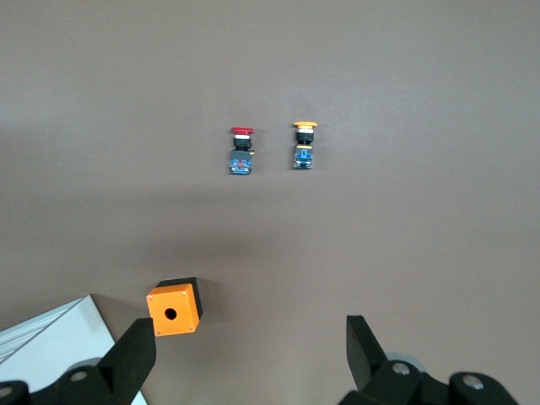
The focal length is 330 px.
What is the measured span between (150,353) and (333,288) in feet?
1.647

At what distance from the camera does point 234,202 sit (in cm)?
58.7

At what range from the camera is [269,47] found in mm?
541

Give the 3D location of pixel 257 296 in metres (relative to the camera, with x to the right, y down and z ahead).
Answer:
(-0.027, 0.175, 0.615)

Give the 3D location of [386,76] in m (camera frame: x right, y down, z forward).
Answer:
(0.191, -0.213, 0.543)

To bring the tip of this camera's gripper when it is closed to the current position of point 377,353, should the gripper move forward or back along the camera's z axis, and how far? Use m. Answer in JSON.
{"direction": "back", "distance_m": 0.049}

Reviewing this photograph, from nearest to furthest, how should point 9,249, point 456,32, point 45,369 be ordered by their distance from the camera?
point 45,369 < point 456,32 < point 9,249

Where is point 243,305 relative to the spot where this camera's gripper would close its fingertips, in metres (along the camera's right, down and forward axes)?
(-0.043, 0.132, 0.455)

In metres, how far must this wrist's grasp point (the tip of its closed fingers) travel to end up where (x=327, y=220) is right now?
0.439

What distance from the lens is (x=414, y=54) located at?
53.6 cm

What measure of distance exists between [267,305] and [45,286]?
43.2 centimetres

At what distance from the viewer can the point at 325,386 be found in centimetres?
64.2

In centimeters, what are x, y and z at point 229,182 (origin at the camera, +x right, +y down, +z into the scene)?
(-7.5, -3.8, 58.1)

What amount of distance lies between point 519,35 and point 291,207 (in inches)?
18.34

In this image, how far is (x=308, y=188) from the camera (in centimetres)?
57.9

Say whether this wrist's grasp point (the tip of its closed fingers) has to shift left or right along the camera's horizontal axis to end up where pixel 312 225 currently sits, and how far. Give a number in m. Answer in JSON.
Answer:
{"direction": "right", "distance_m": 0.084}

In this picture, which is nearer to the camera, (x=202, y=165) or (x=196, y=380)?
(x=202, y=165)

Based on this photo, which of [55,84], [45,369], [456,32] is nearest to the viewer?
[45,369]

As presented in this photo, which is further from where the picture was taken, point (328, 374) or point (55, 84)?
point (328, 374)

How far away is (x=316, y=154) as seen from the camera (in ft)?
1.865

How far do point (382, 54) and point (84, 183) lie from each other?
56.7 centimetres

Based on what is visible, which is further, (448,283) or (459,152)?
(448,283)

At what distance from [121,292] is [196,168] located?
282 millimetres

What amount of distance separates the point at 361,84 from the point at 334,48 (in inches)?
2.94

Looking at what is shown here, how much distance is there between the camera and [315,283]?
60.7cm

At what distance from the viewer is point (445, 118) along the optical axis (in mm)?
551

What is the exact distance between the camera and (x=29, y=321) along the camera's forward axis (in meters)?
0.620
